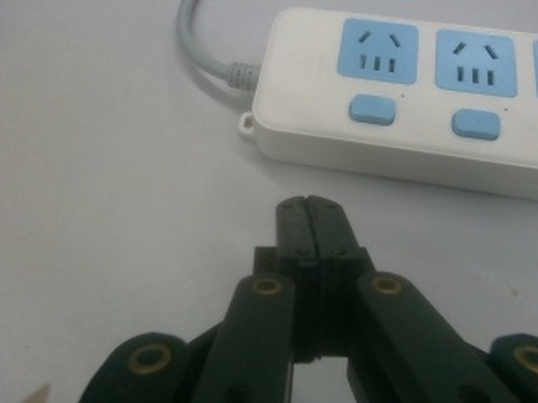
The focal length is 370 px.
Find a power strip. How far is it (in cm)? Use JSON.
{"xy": [483, 109], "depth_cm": 14.9}
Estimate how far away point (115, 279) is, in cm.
16.0
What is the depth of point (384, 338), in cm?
6.0
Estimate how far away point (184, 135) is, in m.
0.184
